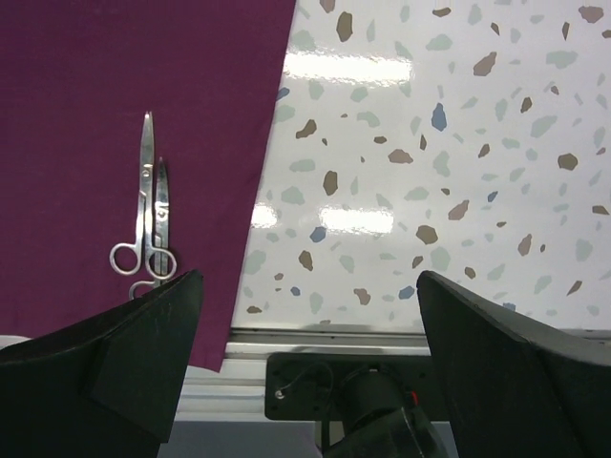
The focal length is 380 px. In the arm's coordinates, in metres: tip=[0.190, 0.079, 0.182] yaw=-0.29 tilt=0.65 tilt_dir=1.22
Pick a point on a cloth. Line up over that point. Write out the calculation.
Cloth: at (88, 64)
Where the gripper would land: (300, 209)
Offset right in the image: about -0.158 m
Offset up in the image: about 0.111 m
Image right, in the arm's axes = (cos(yaw), sin(yaw)) = (cos(-0.29), sin(-0.29)) = (0.958, -0.286)
Image up, in the arm's axes = (-sin(yaw), cos(yaw)) = (0.286, 0.958)
Move = offset right * image right + offset up * image up = -0.158 * (0.958, -0.286) + 0.111 * (0.286, 0.958) = (-0.120, 0.152) m
New position = tip + move = (0.190, 0.079) + (-0.120, 0.152) = (0.070, 0.231) m
Length of the move = sqrt((-0.120)^2 + 0.152^2) = 0.194 m
Lined up to begin with (within 0.02 m)? 0.194 >= 0.02, so no
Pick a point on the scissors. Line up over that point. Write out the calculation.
Scissors: at (151, 242)
Where the gripper would land: (300, 209)
Offset right in the image: about -0.126 m
Offset up in the image: about -0.027 m
Image right, in the arm's axes = (cos(yaw), sin(yaw)) = (cos(-0.29), sin(-0.29)) = (0.958, -0.286)
Image up, in the arm's axes = (-sin(yaw), cos(yaw)) = (0.286, 0.958)
Move = offset right * image right + offset up * image up = -0.126 * (0.958, -0.286) + (-0.027) * (0.286, 0.958) = (-0.128, 0.010) m
New position = tip + move = (0.190, 0.079) + (-0.128, 0.010) = (0.062, 0.089) m
Length of the move = sqrt((-0.128)^2 + 0.010^2) = 0.128 m
Lined up to begin with (within 0.02 m)? 0.128 >= 0.02, so no
